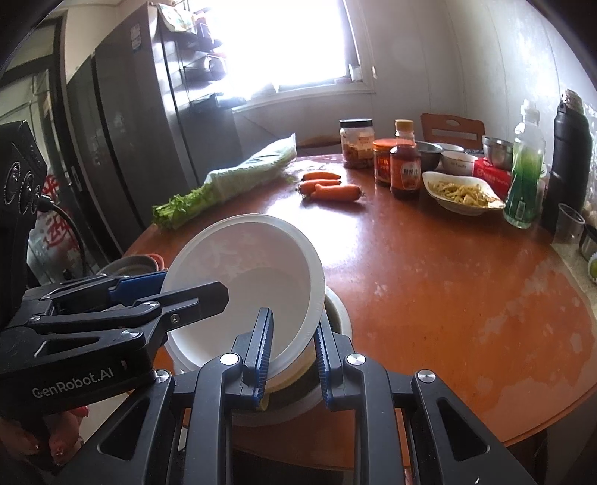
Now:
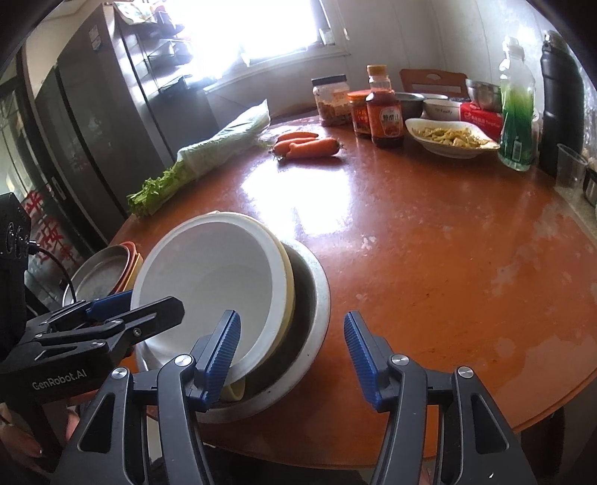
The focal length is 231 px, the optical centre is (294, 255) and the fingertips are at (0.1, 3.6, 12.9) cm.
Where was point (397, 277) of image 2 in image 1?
[401, 321]
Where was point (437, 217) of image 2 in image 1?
[440, 272]
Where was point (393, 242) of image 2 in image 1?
[401, 291]
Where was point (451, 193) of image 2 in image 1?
[456, 249]
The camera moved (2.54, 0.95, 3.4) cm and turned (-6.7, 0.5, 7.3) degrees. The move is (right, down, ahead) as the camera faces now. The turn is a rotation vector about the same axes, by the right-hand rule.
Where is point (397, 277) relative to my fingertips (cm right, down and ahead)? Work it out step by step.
In image 1: (401, 321)
Lens distortion: too large to triangulate
Estimated depth ≈ 17.3 cm
Right of the camera ≈ 8.3 cm
Down from the camera ≈ 1.7 cm
Offset = (right, down, depth) - fingertips = (8.3, 1.7, 17.3) - (0.1, 3.6, 12.9) = (8.2, -1.9, 4.4) cm
Between the fingers? no
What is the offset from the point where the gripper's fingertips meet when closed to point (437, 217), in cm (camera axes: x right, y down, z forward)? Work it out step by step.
In image 1: (440, 272)
Lens distortion: too large to triangulate
Estimated depth ≈ 20.6 cm
Right of the camera ≈ 14.9 cm
Down from the camera ≈ -4.0 cm
Offset = (right, down, depth) - fingertips = (14.9, -4.0, 20.6) - (0.1, 3.6, 12.9) = (14.8, -7.6, 7.7) cm
Between the fingers? no
